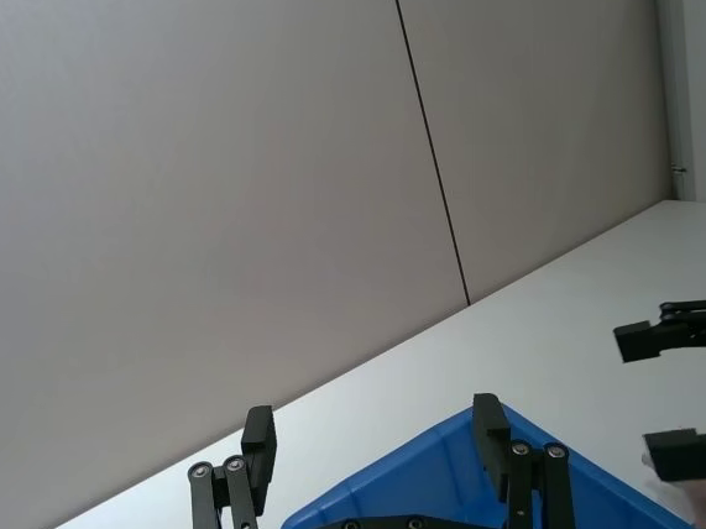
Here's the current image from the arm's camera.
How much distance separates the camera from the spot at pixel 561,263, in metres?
Around 0.688 m
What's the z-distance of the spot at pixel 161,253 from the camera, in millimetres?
Around 473 mm
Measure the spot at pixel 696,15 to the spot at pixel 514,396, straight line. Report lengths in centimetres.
Around 58.6 cm
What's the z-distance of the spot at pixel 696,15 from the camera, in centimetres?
Around 65.0 cm
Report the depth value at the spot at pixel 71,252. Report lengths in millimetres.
Around 437 mm
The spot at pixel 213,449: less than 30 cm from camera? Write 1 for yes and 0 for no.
0
